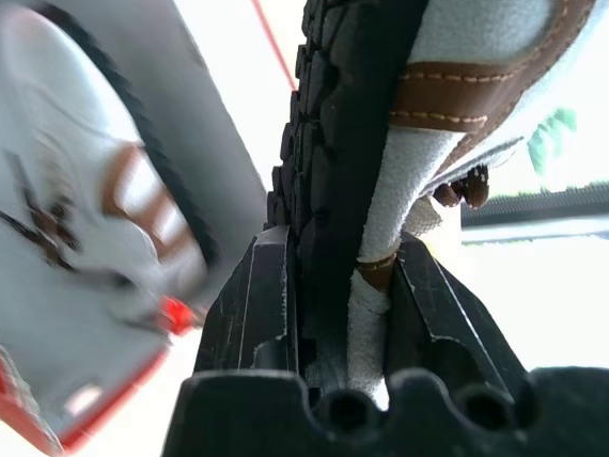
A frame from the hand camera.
- 5 inches: is the surface at column 271, row 379 farther than that from the camera? (Y/N)
- N.
- Figure out whether the surface at column 40, row 194 or the surface at column 307, row 129 is nearer the camera. Reply in plain English.
- Between the surface at column 307, row 129 and the surface at column 40, row 194, the one closer to the camera is the surface at column 307, row 129.
- Where along the depth axis is the surface at column 379, row 33, counting from the camera? Reply in plain English.
- The camera is separated from the surface at column 379, row 33 by 2.7 inches.
- Depth to the surface at column 66, row 237, please. Reply in plain English.
- The depth of the surface at column 66, row 237 is 8.1 inches.
